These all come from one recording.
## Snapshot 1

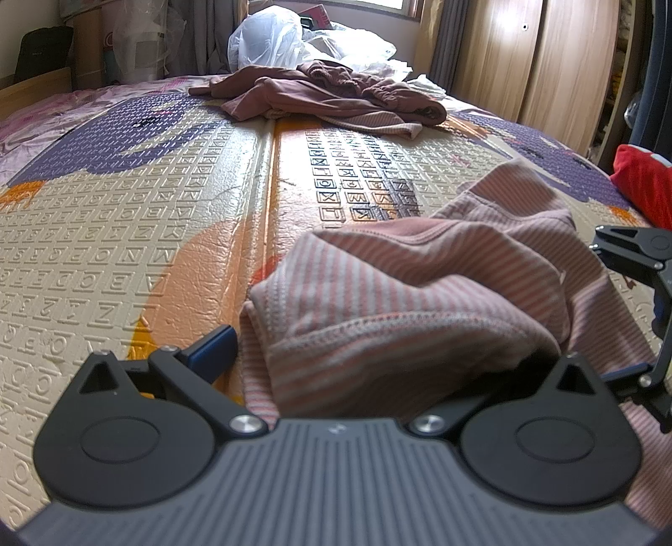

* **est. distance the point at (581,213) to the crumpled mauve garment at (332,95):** 425 millimetres
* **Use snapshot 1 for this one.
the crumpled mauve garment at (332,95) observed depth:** 470 millimetres
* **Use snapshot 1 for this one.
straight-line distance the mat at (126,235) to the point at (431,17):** 2094 millimetres
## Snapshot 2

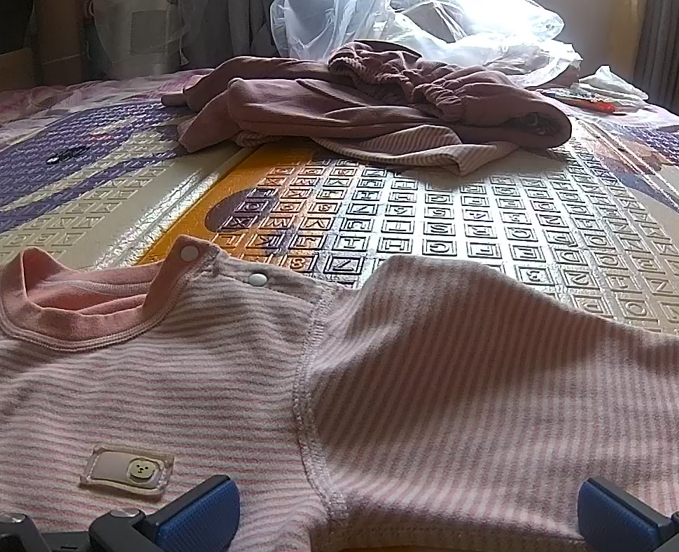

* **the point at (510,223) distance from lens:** 321 millimetres
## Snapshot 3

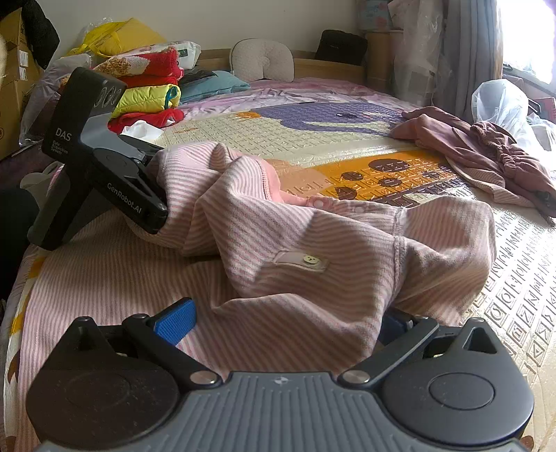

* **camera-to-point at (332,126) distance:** 485 millimetres
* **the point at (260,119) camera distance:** 521 millimetres
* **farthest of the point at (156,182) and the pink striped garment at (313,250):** the point at (156,182)
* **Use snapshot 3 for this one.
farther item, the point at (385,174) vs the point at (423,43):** the point at (423,43)
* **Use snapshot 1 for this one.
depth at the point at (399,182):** 301 millimetres
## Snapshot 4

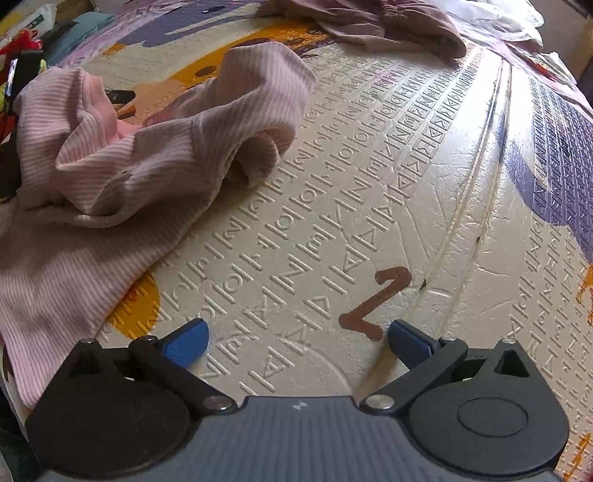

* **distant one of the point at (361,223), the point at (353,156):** the point at (353,156)
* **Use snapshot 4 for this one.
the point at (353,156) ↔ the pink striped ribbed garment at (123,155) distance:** 176 millimetres
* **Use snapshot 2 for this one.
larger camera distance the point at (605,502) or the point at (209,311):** the point at (209,311)
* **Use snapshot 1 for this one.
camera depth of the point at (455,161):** 376 millimetres
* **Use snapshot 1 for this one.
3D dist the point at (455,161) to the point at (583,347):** 300 millimetres
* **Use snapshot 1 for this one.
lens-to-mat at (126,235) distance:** 189 millimetres
